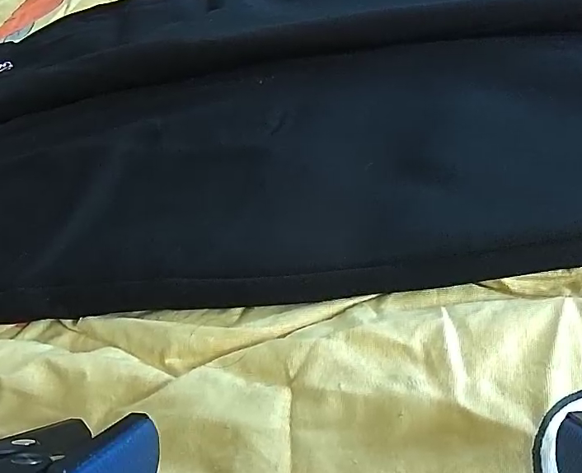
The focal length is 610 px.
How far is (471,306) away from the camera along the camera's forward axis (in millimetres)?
187

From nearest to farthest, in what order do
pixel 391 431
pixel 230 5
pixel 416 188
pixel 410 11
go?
1. pixel 391 431
2. pixel 416 188
3. pixel 410 11
4. pixel 230 5

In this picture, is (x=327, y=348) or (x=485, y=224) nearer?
(x=327, y=348)

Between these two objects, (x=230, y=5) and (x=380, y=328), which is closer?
(x=380, y=328)

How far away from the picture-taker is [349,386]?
177mm

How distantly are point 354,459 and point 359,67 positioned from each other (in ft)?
0.67

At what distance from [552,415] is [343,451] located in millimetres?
60

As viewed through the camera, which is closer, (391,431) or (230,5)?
(391,431)

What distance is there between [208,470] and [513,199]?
14.1cm

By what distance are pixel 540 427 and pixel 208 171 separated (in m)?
0.18

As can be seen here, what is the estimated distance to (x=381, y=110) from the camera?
274mm

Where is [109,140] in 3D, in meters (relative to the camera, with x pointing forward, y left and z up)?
(0.321, 0.098, 0.052)

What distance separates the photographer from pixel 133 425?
0.12m

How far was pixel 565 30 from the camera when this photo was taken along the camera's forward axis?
11.14 inches

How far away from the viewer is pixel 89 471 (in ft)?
0.31

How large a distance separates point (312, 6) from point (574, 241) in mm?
217

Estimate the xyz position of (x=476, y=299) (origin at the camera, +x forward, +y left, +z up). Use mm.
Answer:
(193, -60, -20)

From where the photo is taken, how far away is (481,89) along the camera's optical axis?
26.5cm

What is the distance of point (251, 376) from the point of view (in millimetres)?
192

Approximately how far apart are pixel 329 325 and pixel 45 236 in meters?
0.15

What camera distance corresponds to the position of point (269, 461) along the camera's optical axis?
172mm

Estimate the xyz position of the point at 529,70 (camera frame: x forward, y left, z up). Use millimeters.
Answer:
(266, -109, 79)

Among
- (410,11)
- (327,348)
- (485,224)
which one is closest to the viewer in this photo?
(327,348)
